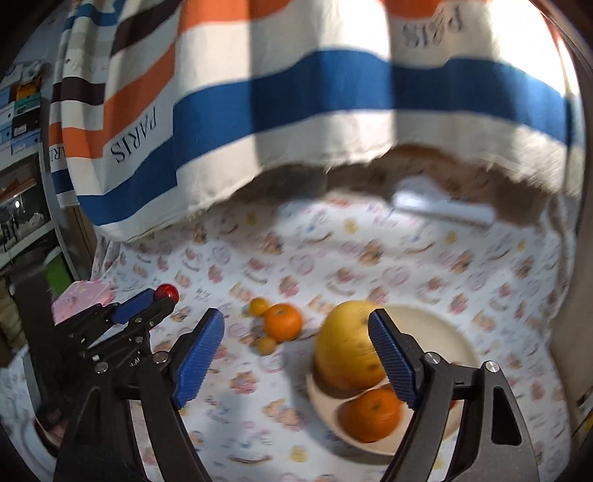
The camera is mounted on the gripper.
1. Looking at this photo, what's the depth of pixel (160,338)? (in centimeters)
That's 27.3 cm.
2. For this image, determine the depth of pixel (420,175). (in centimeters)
Somewhere near 31.9 cm.
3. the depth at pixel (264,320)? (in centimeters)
Close to 26.9 cm.
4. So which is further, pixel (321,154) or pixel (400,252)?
Pixel (400,252) is the farther one.
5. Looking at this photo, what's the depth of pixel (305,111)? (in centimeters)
Estimated at 18.2 cm.
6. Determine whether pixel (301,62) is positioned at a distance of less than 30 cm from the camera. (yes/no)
Yes
